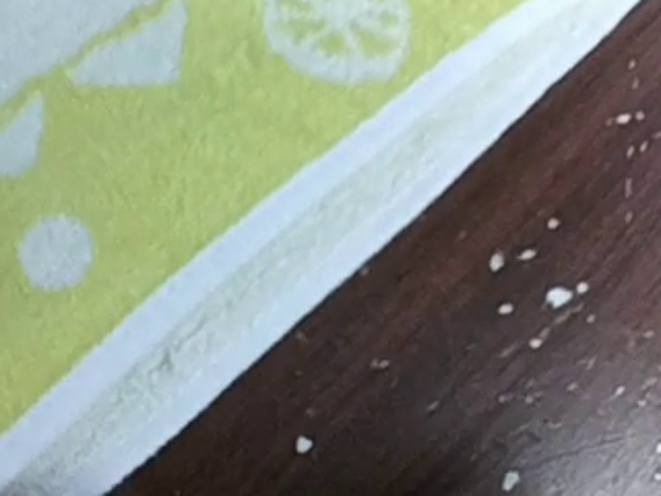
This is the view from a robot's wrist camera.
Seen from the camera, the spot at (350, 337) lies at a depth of 13.6 cm.
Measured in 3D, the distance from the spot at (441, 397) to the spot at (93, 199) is 7.6 cm.
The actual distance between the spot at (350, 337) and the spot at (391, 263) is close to 1.8 cm.
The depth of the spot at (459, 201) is 14.6 cm.
